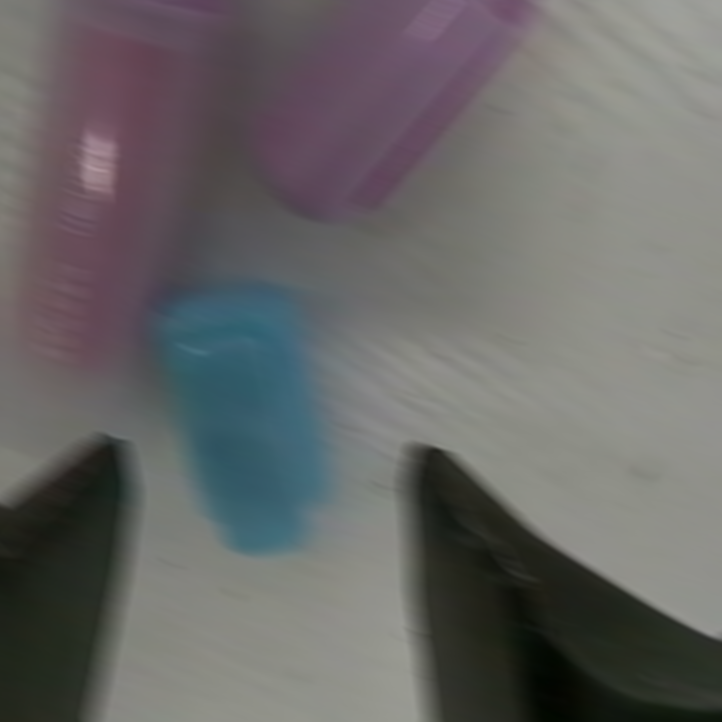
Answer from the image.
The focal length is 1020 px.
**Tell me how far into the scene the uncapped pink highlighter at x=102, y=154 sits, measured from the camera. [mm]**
In camera coordinates, the uncapped pink highlighter at x=102, y=154 has a depth of 151 millimeters.

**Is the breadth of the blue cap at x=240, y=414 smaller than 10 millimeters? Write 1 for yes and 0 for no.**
0

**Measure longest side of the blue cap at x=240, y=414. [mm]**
Taking its longest dimension, the blue cap at x=240, y=414 measures about 47 millimeters.

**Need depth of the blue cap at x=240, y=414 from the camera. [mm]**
From the viewpoint of this photo, the blue cap at x=240, y=414 is 167 millimeters away.

